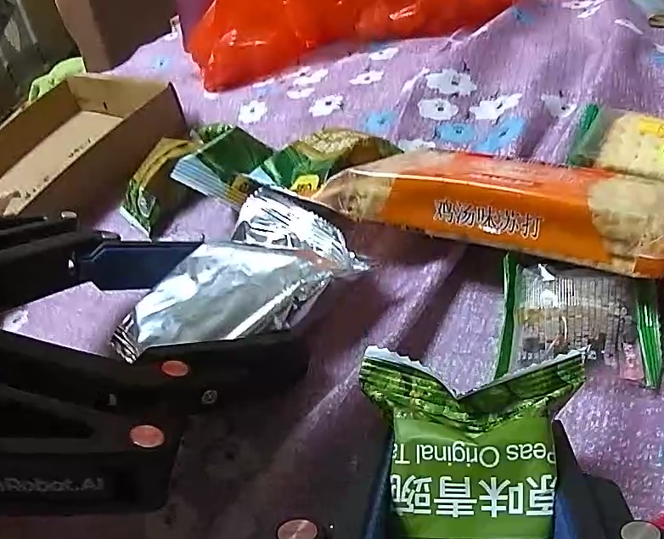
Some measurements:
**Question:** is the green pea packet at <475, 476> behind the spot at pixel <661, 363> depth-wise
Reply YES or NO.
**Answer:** NO.

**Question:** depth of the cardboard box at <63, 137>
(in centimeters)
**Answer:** 41.4 cm.

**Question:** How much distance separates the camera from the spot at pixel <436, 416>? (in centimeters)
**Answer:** 10.0 cm.

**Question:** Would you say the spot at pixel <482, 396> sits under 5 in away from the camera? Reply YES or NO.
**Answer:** YES.

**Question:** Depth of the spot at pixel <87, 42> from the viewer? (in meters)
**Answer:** 1.299 m.

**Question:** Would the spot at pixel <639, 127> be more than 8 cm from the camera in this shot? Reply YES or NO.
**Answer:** YES.

